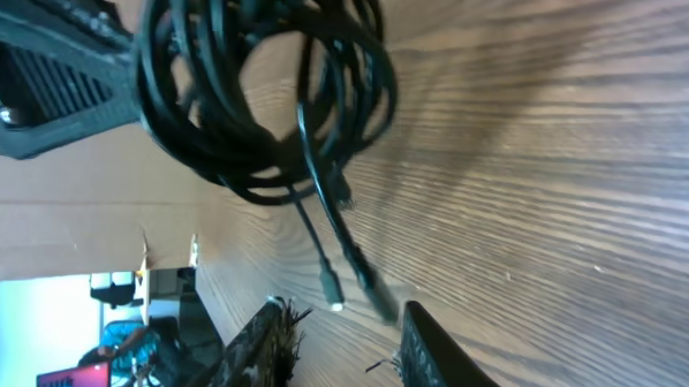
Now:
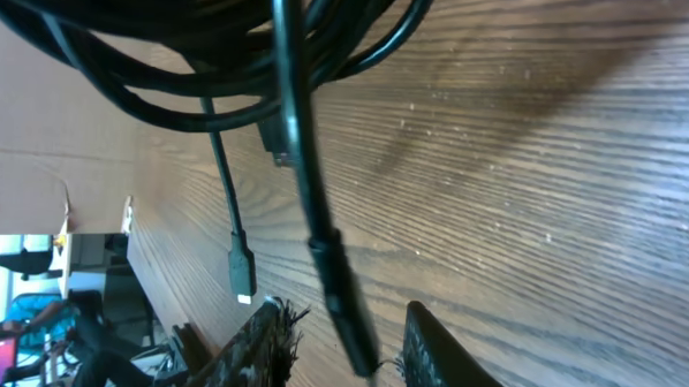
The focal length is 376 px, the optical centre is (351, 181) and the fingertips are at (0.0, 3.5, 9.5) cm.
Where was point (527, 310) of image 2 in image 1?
[497, 336]
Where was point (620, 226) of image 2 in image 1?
[555, 267]
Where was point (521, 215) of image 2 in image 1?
[488, 257]
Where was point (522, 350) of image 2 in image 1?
[496, 369]
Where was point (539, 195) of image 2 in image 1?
[498, 240]
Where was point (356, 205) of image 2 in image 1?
[369, 246]
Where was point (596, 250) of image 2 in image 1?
[541, 287]
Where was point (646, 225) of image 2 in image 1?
[572, 266]
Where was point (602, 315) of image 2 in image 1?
[549, 340]
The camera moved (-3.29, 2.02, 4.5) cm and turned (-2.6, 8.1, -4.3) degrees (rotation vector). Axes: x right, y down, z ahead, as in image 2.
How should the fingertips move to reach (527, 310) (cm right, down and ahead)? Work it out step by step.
Same point in image 1: (497, 336)
Lens distortion: small
Corrected for the turn = (497, 336) rotated by (2.6, -8.1, 4.3) degrees = (426, 319)
Shift in x = 426 - 527 = -101 px
Pixels from centre = 426 - 351 = 75 px
Depth = (focal length * move right - pixels from centre * move ahead) / shift = (376 * (-3.29) - 75 * 4.5) / (-101) = (-1237.04 - 337.5) / (-101) = -1574.54 / (-101) = 15.6 cm
Right of the camera = (x - centre x) * depth / focal length = (527 - 351) * 15.6 / 376 = 7.3 cm
Down from the camera = (y - centre y) * depth / focal length = (310 - 181) * 15.6 / 376 = 5.4 cm
From the fingertips = (right, down, depth) - fingertips = (7.3, 5.4, 15.6) - (0.0, 3.5, 9.5) = (7.3, 1.9, 6.1) cm
Would closing now pinch that exact spot? no
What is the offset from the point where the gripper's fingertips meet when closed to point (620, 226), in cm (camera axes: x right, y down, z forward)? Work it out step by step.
Same point in image 1: (555, 267)
Lens distortion: small
Corrected for the turn = (555, 267) rotated by (2.6, -8.1, 4.3) degrees = (483, 257)
Shift in x = 483 - 620 = -137 px
Pixels from centre = 483 - 351 = 132 px
Depth = (focal length * move right - pixels from centre * move ahead) / shift = (376 * (-3.29) - 132 * 4.5) / (-137) = (-1237.04 - 594) / (-137) = -1831.04 / (-137) = 13.4 cm
Right of the camera = (x - centre x) * depth / focal length = (620 - 351) * 13.4 / 376 = 9.6 cm
Down from the camera = (y - centre y) * depth / focal length = (226 - 181) * 13.4 / 376 = 1.6 cm
From the fingertips = (right, down, depth) - fingertips = (9.6, 1.6, 13.4) - (0.0, 3.5, 9.5) = (9.6, -1.9, 3.9) cm
Would closing now pinch that exact spot? no
